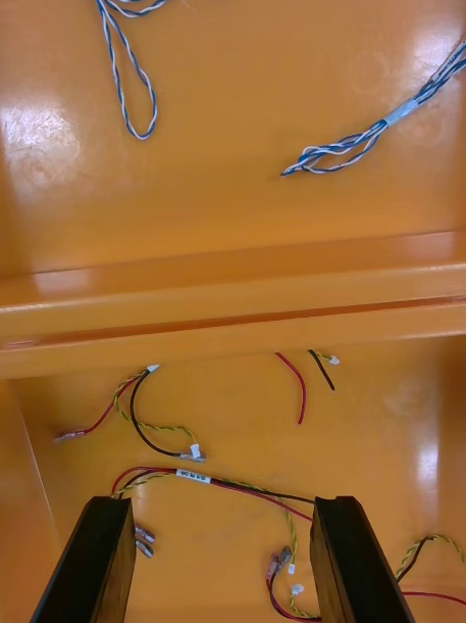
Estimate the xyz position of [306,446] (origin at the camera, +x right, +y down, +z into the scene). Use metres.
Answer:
(0.048, 0.088, 0.263)

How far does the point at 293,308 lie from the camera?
17.4cm

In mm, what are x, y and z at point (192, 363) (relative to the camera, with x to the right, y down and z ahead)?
(-25, 32, 248)

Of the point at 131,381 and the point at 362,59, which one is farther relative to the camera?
the point at 131,381

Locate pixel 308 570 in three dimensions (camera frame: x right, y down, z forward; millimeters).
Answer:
(55, 188, 291)

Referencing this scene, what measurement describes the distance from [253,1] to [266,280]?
0.457ft

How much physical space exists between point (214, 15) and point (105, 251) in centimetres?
13.3

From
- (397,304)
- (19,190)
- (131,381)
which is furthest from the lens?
(131,381)

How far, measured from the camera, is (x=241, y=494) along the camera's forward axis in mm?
274

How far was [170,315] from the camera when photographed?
0.575ft

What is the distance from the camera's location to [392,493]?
273 millimetres

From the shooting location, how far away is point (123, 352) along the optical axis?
17.9cm

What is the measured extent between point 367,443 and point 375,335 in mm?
118

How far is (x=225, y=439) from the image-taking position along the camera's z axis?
0.861ft

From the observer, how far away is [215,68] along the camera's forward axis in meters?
0.203

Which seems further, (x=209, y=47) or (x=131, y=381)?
(x=131, y=381)

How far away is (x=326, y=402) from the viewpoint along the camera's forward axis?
25.4 centimetres

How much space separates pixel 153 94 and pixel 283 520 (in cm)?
27.9

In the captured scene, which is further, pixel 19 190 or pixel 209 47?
pixel 19 190

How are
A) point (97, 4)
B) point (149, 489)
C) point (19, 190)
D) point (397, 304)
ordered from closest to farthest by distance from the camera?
point (397, 304)
point (97, 4)
point (19, 190)
point (149, 489)

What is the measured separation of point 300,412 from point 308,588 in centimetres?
14.8

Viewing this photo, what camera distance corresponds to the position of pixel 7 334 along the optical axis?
17.8 centimetres

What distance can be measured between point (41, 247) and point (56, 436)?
0.125 meters
